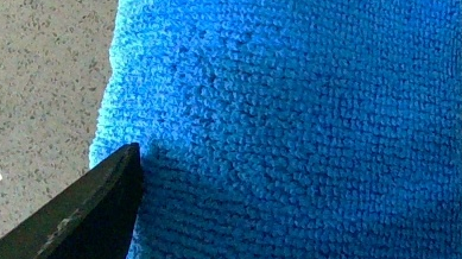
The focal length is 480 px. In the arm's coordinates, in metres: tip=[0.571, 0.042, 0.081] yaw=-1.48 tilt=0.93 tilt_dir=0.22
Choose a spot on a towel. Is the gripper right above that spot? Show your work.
Towel: pixel (286, 45)
Going straight down, the gripper lands at: (326, 163)
Offset right in the picture ≈ -0.006 m
Offset up in the picture ≈ 0.021 m
Picture right, in the arm's axes = (cos(yaw), sin(yaw)) = (cos(-1.48), sin(-1.48)) = (0.091, -0.996)
Picture up, in the arm's axes = (-sin(yaw), cos(yaw)) = (0.996, 0.091)
Move = offset right × picture right + offset up × picture up = -0.006 × (0.091, -0.996) + 0.021 × (0.996, 0.091) = (0.020, 0.008) m
New position = tip + move = (0.571, 0.042) + (0.020, 0.008) = (0.591, 0.050) m
Distance to move = √(0.020² + 0.008²) = 0.022 m
Lined up (within 0.02 m)? 0.022 ≥ 0.02, so no
